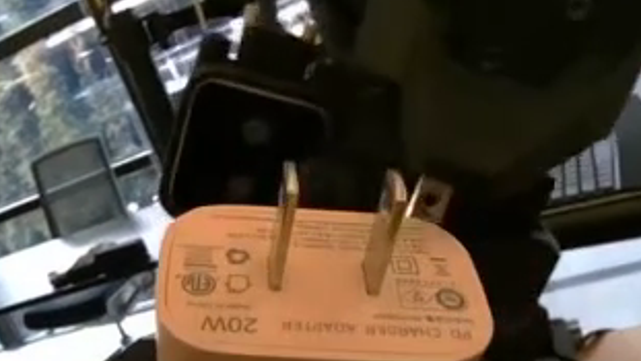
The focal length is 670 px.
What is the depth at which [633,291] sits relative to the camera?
2431mm

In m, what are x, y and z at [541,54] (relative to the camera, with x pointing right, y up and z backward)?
(0.045, 0.026, -0.151)

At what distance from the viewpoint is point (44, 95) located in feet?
11.391

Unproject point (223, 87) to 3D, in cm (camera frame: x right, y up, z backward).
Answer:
(-2.9, 2.7, -19.8)

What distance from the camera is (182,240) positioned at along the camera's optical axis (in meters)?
0.086

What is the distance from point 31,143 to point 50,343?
1156mm

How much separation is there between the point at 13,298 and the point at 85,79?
5.462 feet

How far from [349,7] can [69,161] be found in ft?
9.629

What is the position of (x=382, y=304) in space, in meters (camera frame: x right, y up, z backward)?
(0.007, -0.016, -0.084)

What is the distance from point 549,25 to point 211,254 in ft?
0.332

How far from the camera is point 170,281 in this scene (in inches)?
3.16

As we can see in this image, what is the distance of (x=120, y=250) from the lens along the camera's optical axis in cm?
193.0

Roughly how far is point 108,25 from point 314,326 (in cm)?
108.2

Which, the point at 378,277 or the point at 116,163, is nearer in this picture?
the point at 378,277

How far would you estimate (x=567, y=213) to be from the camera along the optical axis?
2.898 feet

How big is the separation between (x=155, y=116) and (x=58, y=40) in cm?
258.4

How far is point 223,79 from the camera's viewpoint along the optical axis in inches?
7.79

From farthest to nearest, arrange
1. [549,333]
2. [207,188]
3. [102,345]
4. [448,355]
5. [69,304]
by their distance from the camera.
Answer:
[102,345], [69,304], [549,333], [207,188], [448,355]

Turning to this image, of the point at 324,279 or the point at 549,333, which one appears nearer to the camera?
the point at 324,279

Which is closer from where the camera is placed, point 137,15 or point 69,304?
point 137,15

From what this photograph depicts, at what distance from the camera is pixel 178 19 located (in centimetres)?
109.8

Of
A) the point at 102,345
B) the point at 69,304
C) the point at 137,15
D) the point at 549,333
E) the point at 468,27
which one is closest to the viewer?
the point at 468,27

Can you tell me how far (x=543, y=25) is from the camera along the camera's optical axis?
15.3 centimetres
